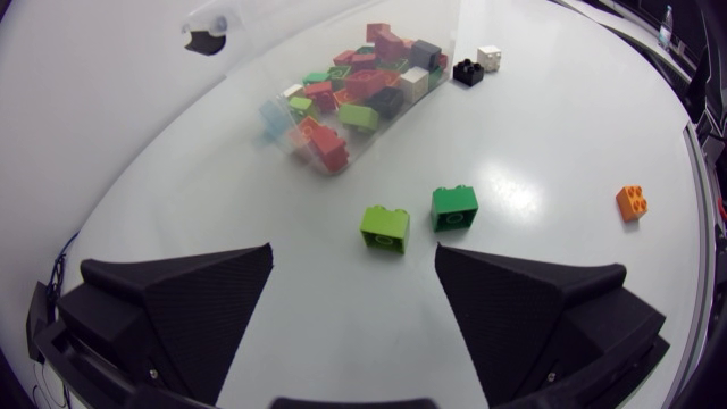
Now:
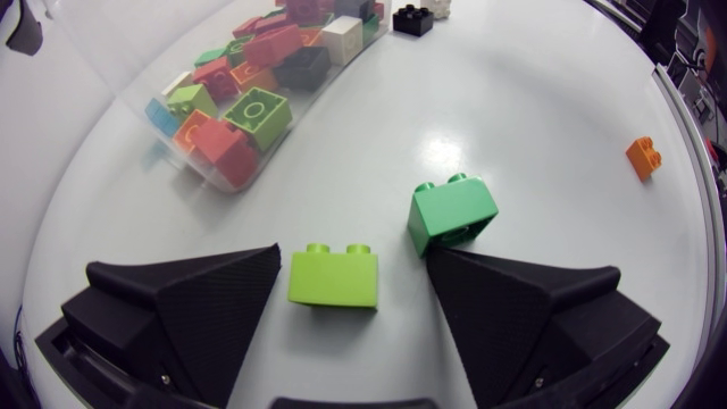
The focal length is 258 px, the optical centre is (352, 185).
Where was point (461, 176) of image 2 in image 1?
[462, 186]
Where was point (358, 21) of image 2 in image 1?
[426, 72]
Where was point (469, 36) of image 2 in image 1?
[511, 89]
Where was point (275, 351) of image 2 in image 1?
[336, 270]
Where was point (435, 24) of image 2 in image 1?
[485, 76]
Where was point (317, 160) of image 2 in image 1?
[386, 165]
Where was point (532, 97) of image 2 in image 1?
[544, 143]
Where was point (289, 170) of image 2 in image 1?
[367, 168]
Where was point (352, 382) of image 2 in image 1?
[378, 296]
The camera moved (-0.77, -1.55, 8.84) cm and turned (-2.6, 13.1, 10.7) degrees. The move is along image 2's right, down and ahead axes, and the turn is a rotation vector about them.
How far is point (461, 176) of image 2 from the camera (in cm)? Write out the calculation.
Match in image 1: (462, 186)
Lens distortion: too large to triangulate
Estimated depth ≈ 10.2 cm
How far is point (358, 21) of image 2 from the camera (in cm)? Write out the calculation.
Match in image 1: (426, 72)
Lens distortion: too large to triangulate
Estimated depth ≈ 17.2 cm
